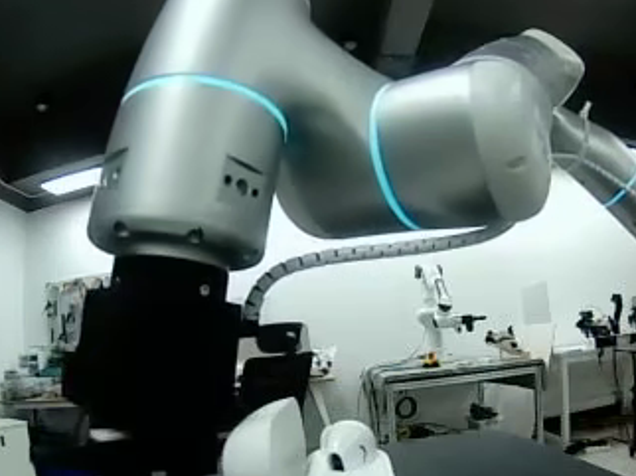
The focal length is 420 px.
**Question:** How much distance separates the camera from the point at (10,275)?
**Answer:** 3.16 m

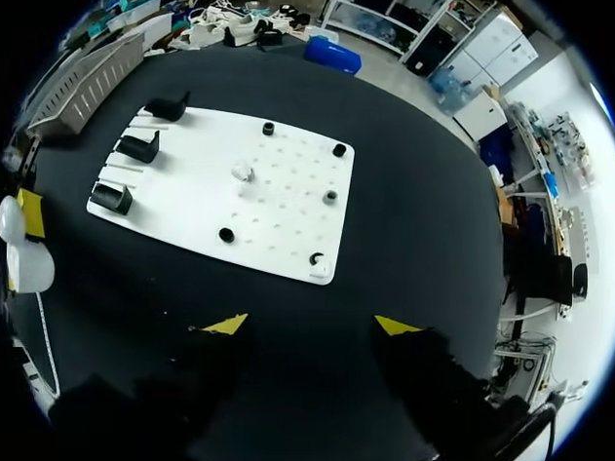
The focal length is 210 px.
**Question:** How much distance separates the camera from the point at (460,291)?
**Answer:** 0.23 m

